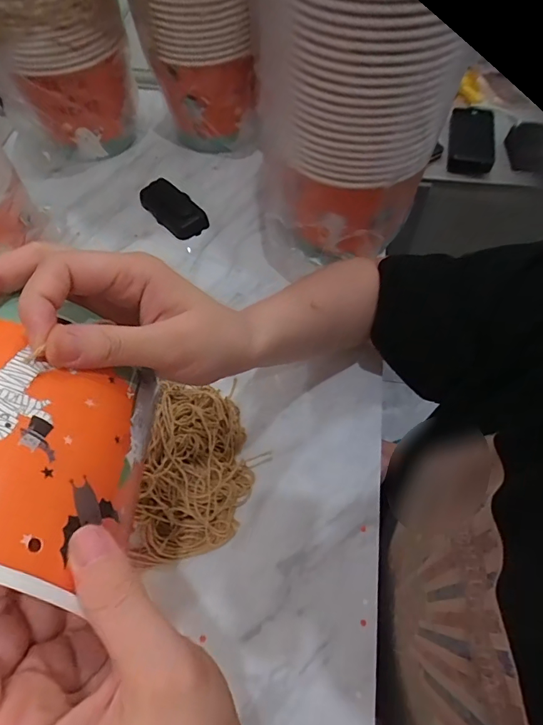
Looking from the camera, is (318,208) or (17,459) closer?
(17,459)

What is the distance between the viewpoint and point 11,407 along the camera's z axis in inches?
6.84

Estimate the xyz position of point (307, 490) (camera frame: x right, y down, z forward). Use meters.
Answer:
(0.035, 0.123, 0.411)

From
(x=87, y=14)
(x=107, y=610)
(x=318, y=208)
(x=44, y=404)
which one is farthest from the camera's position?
(x=87, y=14)

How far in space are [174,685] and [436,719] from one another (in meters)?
0.234

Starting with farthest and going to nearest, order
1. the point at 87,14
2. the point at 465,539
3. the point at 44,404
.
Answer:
the point at 87,14 > the point at 465,539 > the point at 44,404

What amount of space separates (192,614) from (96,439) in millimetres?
247

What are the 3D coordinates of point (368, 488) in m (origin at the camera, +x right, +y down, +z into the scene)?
(0.093, 0.121, 0.412)

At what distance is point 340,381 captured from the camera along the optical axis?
465 mm

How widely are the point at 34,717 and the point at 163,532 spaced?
10.06 inches

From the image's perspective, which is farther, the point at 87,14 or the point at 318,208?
the point at 87,14

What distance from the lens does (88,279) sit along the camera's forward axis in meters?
0.207

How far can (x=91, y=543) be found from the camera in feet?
0.533

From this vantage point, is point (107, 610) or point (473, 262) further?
point (473, 262)

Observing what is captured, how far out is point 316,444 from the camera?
1.422 ft

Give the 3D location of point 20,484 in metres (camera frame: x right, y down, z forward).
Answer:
(-0.093, 0.045, 0.158)

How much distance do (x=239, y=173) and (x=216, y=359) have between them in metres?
0.469

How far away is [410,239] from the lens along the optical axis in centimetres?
78.6

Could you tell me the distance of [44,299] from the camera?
7.54 inches

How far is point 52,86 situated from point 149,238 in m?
0.220

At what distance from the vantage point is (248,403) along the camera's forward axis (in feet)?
1.471

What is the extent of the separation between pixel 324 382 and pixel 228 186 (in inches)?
12.96

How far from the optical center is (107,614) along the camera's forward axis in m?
0.146
